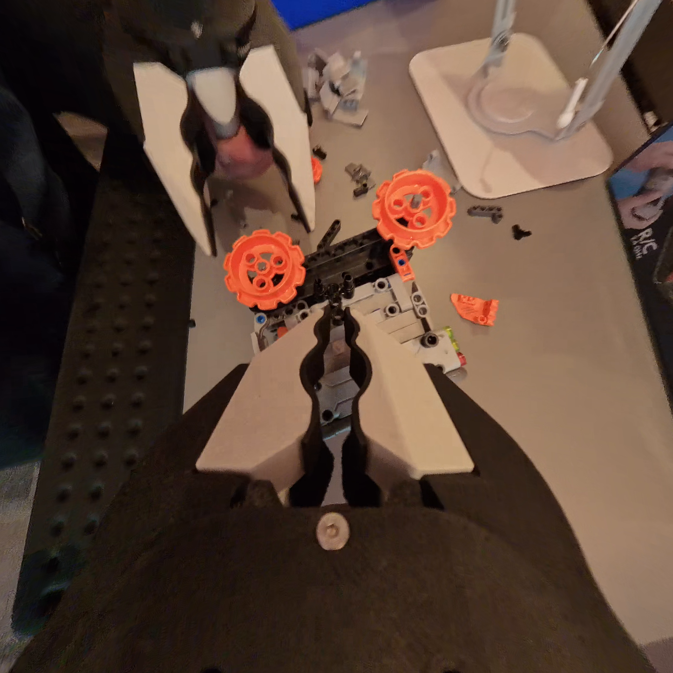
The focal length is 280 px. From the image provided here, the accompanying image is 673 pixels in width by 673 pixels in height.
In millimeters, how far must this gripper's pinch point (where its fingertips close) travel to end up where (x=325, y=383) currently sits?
41

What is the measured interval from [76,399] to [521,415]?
363 millimetres

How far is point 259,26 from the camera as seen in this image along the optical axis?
0.159 m

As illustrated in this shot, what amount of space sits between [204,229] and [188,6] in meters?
0.117

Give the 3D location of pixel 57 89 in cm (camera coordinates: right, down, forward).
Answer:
(-25.6, -22.7, 25.9)

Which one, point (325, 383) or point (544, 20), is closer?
point (325, 383)

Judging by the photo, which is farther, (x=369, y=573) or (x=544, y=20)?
(x=544, y=20)

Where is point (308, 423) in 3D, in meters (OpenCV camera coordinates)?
(-0.007, 0.023, 0.073)

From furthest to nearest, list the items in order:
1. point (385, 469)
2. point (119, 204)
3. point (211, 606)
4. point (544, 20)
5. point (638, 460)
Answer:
point (544, 20)
point (119, 204)
point (638, 460)
point (385, 469)
point (211, 606)

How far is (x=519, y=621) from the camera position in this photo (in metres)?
0.040

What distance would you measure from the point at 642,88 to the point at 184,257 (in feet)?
1.822

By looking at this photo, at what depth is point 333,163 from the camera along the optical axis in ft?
1.024

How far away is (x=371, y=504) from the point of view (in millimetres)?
220

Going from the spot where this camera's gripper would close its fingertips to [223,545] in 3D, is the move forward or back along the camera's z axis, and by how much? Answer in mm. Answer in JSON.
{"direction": "back", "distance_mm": 105}

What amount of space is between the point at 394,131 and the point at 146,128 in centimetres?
27.1

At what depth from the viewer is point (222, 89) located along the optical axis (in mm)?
174

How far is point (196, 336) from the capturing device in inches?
10.23

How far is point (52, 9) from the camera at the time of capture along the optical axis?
215mm

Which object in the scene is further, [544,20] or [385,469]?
[544,20]

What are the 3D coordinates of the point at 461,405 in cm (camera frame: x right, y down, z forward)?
(3.5, 1.9, 7.9)

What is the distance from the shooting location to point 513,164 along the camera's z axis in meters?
0.303

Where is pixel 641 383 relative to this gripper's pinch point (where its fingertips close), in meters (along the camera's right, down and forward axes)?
(0.260, 0.055, 0.089)

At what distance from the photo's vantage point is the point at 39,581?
19.3 centimetres

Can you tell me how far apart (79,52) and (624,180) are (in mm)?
508

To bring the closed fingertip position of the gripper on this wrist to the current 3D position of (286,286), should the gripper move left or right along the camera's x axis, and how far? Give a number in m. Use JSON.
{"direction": "left", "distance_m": 0.025}

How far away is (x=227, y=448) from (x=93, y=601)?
0.098 ft

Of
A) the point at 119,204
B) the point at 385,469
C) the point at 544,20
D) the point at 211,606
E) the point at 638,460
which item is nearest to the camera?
the point at 211,606
